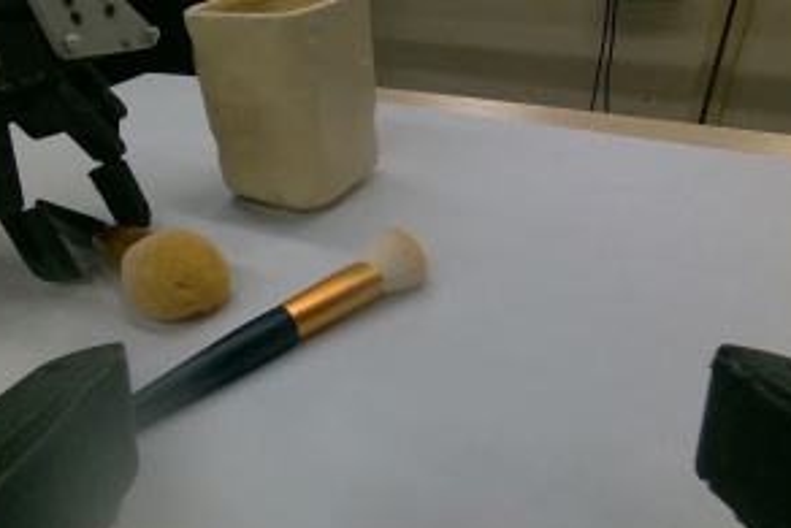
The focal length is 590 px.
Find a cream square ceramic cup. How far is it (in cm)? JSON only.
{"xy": [285, 60], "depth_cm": 29.0}
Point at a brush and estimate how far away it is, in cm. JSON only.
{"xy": [388, 272], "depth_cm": 26.4}
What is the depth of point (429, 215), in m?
0.332
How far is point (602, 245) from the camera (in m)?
0.292
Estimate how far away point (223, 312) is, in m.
0.274
